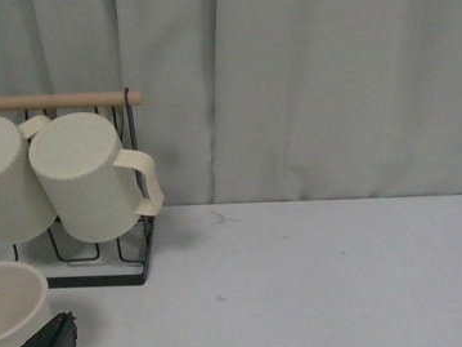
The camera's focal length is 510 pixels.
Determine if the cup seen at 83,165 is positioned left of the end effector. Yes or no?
yes
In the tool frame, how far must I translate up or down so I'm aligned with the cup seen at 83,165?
down: 4.4 in
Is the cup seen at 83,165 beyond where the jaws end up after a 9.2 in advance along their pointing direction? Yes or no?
yes
